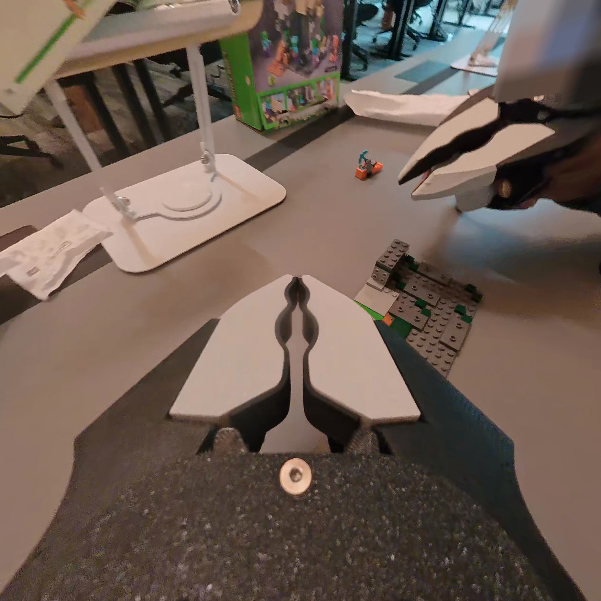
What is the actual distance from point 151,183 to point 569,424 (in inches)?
19.96

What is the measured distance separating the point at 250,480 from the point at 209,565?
12 millimetres

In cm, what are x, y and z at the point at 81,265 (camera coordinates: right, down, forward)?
(-23.6, -3.8, 28.0)

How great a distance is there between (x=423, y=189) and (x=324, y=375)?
0.195m

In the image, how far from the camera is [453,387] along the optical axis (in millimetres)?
72

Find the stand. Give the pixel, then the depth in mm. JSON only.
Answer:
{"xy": [242, 187], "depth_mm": 360}

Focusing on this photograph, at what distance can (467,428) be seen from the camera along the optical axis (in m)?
0.063

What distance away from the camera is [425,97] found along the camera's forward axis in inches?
21.12

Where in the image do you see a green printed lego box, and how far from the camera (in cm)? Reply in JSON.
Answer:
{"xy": [285, 70], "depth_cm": 42.1}

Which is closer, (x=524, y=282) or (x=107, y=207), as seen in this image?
(x=524, y=282)

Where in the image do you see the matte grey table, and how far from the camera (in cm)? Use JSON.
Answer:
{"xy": [325, 221], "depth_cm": 32.5}

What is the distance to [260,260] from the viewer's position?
11.27 inches

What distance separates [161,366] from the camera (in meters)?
0.076

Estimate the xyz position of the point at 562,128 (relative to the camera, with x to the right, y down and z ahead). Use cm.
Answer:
(17.8, -11.7, 17.6)

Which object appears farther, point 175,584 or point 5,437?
point 5,437

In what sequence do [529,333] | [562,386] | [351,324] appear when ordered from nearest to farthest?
[351,324] → [562,386] → [529,333]

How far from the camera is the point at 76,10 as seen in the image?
5.62 inches

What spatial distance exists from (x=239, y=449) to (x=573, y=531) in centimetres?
23.0

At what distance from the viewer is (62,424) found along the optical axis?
0.190m

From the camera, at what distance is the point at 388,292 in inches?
9.96
